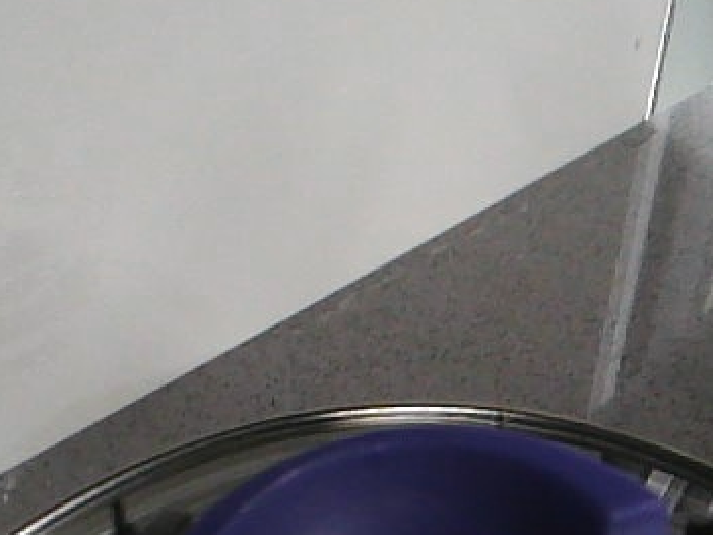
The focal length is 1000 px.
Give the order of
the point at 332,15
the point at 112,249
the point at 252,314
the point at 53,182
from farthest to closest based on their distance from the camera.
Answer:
the point at 252,314, the point at 332,15, the point at 112,249, the point at 53,182

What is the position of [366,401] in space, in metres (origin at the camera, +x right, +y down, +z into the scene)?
(0.005, 0.060, 0.450)

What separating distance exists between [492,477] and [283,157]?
338 millimetres

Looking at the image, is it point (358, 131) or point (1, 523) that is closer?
point (1, 523)

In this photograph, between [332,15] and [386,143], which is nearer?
[332,15]

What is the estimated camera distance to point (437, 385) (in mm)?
464

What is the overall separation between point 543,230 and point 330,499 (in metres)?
0.492

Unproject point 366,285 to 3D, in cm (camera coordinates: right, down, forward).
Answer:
(0.5, 1.0, 53.2)

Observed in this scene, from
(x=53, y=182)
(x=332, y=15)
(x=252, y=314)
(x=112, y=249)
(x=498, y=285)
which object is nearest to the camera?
(x=53, y=182)

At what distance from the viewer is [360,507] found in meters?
0.116

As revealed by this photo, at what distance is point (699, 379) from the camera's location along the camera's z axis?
478 millimetres

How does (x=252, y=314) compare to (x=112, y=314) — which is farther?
(x=252, y=314)

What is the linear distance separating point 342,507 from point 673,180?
589 mm

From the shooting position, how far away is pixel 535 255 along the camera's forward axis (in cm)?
56.7

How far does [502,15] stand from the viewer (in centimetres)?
53.4

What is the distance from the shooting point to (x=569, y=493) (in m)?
0.112

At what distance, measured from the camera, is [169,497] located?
7.44 inches

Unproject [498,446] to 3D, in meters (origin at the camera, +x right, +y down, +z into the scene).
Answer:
(0.017, 0.022, 0.120)

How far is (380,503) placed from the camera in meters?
0.117

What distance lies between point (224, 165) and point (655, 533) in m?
0.328

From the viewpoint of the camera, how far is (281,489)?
0.113m

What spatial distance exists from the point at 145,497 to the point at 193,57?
225mm

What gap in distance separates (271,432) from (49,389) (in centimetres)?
19.5
